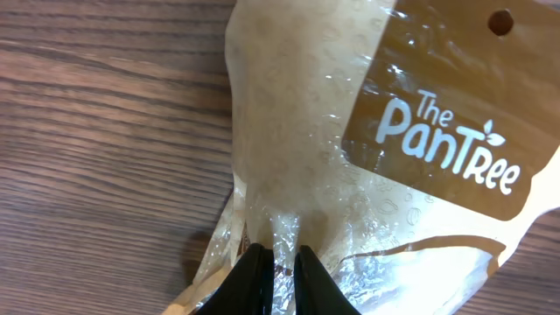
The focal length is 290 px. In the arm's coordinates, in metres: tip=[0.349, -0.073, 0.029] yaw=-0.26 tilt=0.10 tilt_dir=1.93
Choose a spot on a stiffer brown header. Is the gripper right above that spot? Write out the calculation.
Stiffer brown header: at (446, 149)
Where the gripper would land: (277, 258)
Gap right in the picture ≈ 0.051 m
Gap up in the picture ≈ 0.038 m
Picture right, in the arm's axes = (cos(yaw), sin(yaw)) = (cos(-0.26), sin(-0.26)) = (0.966, -0.257)
Picture up, in the arm's axes = (-sin(yaw), cos(yaw)) = (0.257, 0.966)
Move = gap right × picture right + gap up × picture up = 0.051 × (0.966, -0.257) + 0.038 × (0.257, 0.966) = (0.059, 0.024) m
Target = tip + move = (0.349, -0.073) + (0.059, 0.024) = (0.408, -0.049) m
Distance to move = √(0.059² + 0.024²) = 0.064 m
Lined up (within 0.02 m)? 0.064 ≥ 0.02, so no
